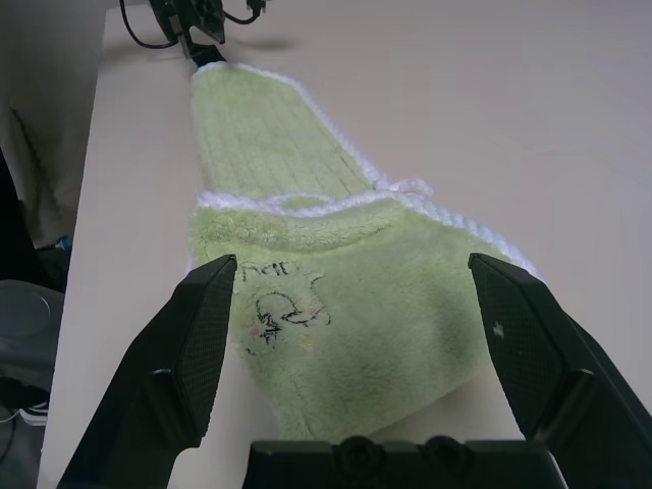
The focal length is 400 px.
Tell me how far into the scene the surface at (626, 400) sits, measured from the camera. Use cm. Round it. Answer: 7 centimetres or so.
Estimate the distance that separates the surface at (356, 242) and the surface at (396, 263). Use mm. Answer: Roughly 24 millimetres in a straight line.
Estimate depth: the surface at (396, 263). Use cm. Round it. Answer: Its depth is about 20 centimetres.
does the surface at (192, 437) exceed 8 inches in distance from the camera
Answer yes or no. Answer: No.
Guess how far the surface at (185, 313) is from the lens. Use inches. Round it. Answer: It's about 4 inches away.
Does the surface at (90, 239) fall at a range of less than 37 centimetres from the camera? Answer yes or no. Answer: Yes.
